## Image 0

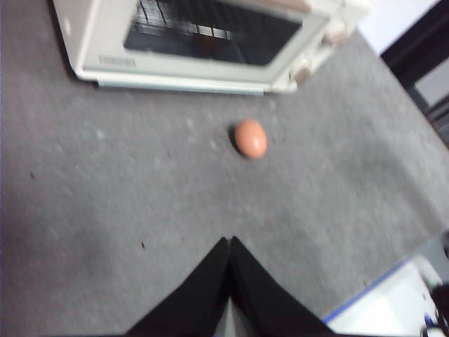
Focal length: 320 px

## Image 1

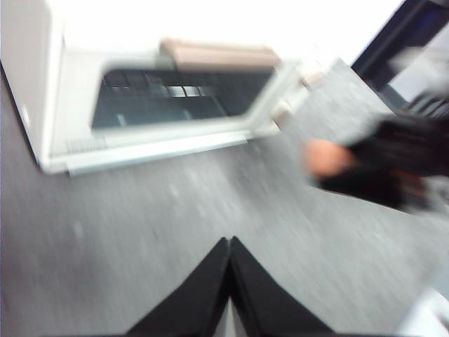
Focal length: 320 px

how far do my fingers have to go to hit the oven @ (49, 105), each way Left by 5.9 inches, up by 1.1 inches and forward by 6.3 inches
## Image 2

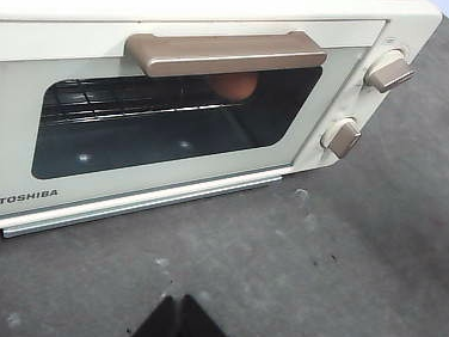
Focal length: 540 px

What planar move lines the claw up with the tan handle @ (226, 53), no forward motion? Right by 1.0 inches and up by 1.2 inches
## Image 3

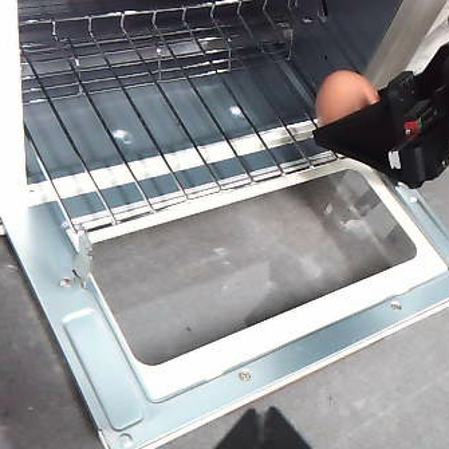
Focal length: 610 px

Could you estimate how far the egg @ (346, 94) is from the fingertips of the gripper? 13.5 inches
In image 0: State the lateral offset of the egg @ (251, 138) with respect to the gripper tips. Right by 1.1 inches
